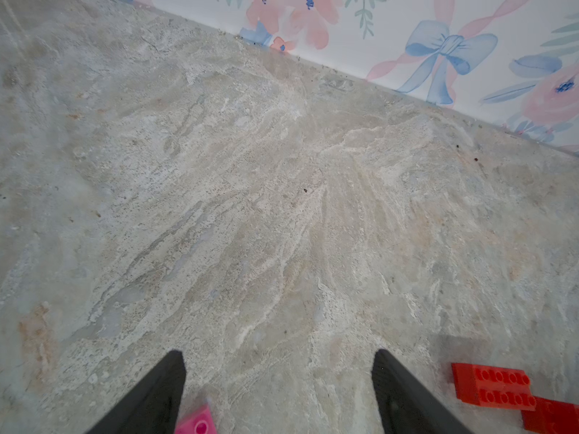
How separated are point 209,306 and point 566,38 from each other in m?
0.64

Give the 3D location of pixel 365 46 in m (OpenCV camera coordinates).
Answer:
(0.125, -0.264, 0.414)

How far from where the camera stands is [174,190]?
24.9 centimetres

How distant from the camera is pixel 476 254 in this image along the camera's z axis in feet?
1.13

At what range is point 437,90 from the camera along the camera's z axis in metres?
0.47

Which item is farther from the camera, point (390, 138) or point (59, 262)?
point (390, 138)

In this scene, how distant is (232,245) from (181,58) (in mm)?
255

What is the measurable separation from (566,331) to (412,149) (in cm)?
30.6

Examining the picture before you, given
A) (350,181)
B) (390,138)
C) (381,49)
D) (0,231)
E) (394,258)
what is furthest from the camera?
(381,49)

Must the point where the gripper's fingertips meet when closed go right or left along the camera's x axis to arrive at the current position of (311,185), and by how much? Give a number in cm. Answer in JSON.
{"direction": "right", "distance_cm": 3.0}

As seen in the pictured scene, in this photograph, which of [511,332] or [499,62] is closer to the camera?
[511,332]

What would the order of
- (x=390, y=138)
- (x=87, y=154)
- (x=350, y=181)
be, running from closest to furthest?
(x=87, y=154), (x=350, y=181), (x=390, y=138)

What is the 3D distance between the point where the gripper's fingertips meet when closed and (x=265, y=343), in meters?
0.14

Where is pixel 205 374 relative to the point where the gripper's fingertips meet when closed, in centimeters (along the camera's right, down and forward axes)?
(-6.5, 6.9, 10.0)

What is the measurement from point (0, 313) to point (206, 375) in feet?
0.52

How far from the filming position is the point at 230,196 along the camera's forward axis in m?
0.27

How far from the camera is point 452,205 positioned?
14.59 inches

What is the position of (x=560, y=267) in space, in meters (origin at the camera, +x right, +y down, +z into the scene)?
(0.414, 0.073, 0.388)

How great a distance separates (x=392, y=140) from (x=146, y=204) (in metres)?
0.35

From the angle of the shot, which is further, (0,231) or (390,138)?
(390,138)

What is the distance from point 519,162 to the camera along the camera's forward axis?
475 millimetres

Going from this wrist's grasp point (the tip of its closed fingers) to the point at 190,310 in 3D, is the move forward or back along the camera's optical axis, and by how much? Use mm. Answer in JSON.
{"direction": "forward", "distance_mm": 115}

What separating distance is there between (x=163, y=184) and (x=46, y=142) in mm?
114

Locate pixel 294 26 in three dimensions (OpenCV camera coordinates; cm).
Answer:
(0.7, -28.0, 38.6)

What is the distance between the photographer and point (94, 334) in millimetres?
183

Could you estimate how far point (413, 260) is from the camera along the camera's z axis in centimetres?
30.6

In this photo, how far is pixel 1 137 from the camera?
0.22 metres
